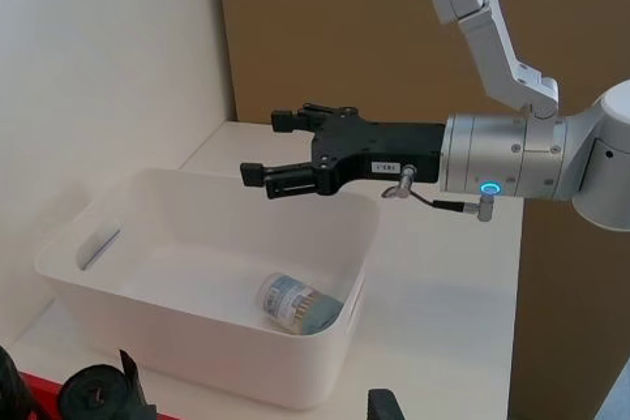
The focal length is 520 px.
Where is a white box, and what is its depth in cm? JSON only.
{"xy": [159, 269], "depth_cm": 63.9}
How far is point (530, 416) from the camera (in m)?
1.085
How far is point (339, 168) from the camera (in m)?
0.386
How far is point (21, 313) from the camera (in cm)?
58.2
